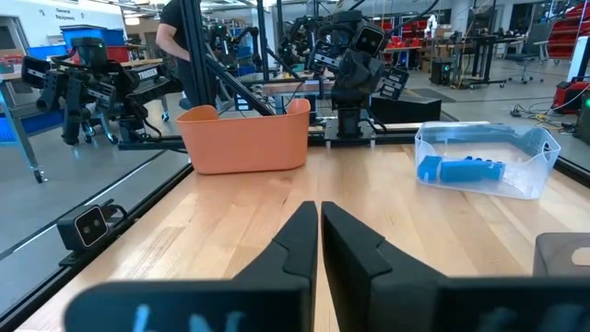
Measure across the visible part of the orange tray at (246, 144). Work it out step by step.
Actual span ≈ 23.9 cm
Edges: (184, 141), (307, 133)
Span in pixels = sqrt((307 - 184)^2 + (141 - 133)^2) = 123 px
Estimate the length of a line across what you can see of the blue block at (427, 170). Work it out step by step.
Actual span ≈ 4.3 cm
Edges: (425, 180), (431, 155)
Span in pixels = sqrt((431 - 425)^2 + (180 - 155)^2) = 26 px
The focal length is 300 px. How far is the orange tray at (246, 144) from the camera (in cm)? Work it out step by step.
Depth = focal length * actual span / span in pixels = 300 * 23.9 / 123 = 58.3 cm
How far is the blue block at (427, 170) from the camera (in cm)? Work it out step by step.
Depth = focal length * actual span / span in pixels = 300 * 4.3 / 26 = 49.6 cm
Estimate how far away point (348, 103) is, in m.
0.714
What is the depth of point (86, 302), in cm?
3.5
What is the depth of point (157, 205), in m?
0.512
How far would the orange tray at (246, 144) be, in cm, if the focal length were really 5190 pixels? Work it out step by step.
Depth = focal length * actual span / span in pixels = 5190 * 23.9 / 123 = 1008.5 cm
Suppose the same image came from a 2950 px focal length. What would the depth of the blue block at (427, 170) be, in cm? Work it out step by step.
Depth = focal length * actual span / span in pixels = 2950 * 4.3 / 26 = 487.9 cm
